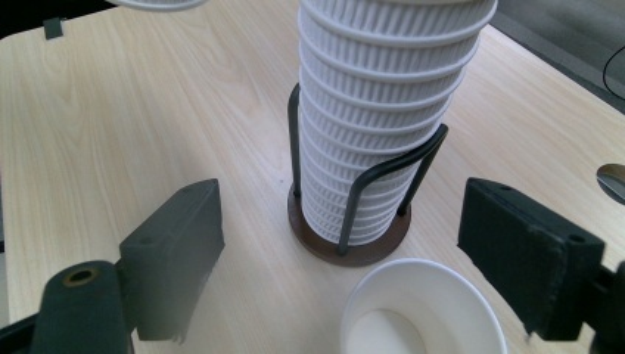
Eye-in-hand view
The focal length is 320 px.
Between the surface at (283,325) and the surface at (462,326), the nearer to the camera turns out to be the surface at (462,326).
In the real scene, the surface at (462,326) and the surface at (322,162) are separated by 123 mm, point to point.
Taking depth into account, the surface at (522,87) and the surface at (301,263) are 331 mm apart.
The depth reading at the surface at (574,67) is 1333 mm.
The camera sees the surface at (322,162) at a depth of 180 mm.
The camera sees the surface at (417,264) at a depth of 172 mm.
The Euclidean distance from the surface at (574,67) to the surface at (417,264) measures 1641 mm.
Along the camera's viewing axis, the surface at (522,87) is 375 mm out.
